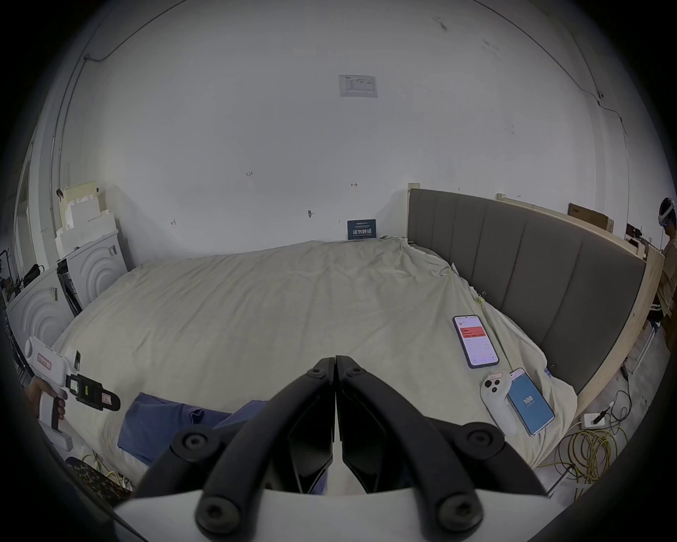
The camera's distance to the spot at (x=407, y=258) comes out to 806 mm.
Between the spot at (x=441, y=394) and the spot at (x=267, y=277), the more distant from the lens is the spot at (x=267, y=277).
The camera's distance to the spot at (x=292, y=111) comes out to 881 mm.
The range from the camera to the spot at (x=377, y=227) is 1213 mm.
The straight-line distance between the spot at (x=377, y=227) and the spot at (x=407, y=258) is 465 mm.
The spot at (x=221, y=286) appears at a camera distance of 707 mm.
The distance between the lens and the spot at (x=208, y=156) is 922 mm.
The spot at (x=221, y=286) and the spot at (x=267, y=277) sit about 194 mm from each other.
